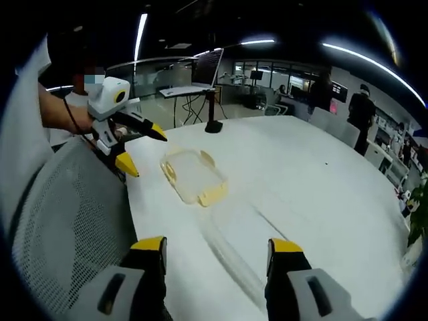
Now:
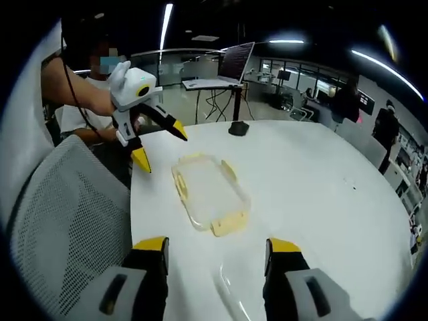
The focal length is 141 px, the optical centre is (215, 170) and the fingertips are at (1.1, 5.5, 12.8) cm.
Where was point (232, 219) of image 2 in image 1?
[215, 191]
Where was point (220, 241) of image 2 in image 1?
[207, 210]
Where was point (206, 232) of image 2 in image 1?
[195, 204]
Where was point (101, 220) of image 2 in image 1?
[102, 214]
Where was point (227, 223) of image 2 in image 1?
[211, 195]
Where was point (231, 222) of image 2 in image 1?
[214, 193]
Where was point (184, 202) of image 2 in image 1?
[174, 184]
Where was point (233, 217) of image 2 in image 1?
[215, 190]
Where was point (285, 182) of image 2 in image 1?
[258, 163]
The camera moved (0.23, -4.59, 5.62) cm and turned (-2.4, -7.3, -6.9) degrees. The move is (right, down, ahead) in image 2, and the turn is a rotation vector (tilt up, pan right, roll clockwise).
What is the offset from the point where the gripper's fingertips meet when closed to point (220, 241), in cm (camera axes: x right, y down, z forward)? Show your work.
Same point in image 1: (207, 210)
Lens distortion: too large to triangulate
Depth by eye ~ 19.2 cm
Right of the camera ~ 0.8 cm
Down from the camera ~ 10.7 cm
Offset = (right, down, depth) - fingertips = (0.8, 10.7, 19.2) - (1.1, 5.5, 12.8) = (-0.3, 5.2, 6.4) cm
Between the fingers? no
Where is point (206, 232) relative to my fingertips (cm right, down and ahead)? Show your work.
Same point in image 1: (195, 204)
Lens distortion: too large to triangulate
Depth by eye ~ 20.3 cm
Right of the camera ~ -1.3 cm
Down from the camera ~ 9.6 cm
Offset = (right, down, depth) - fingertips = (-1.3, 9.6, 20.3) - (1.1, 5.5, 12.8) = (-2.4, 4.1, 7.5) cm
Between the fingers? no
